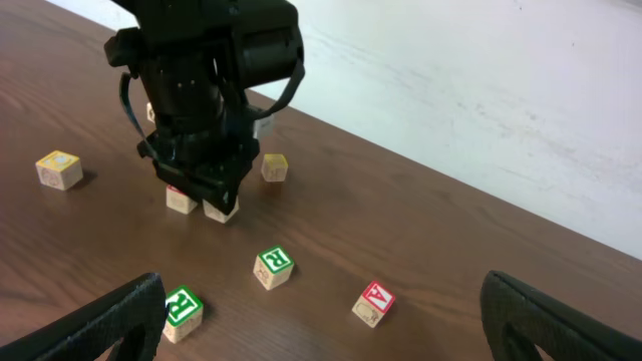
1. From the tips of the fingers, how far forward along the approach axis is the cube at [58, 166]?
10.2in
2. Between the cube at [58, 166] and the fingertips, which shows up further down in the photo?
the fingertips
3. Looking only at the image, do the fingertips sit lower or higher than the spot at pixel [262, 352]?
higher
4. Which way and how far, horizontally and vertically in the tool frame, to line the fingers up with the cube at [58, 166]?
11.5in left, 2.6in down
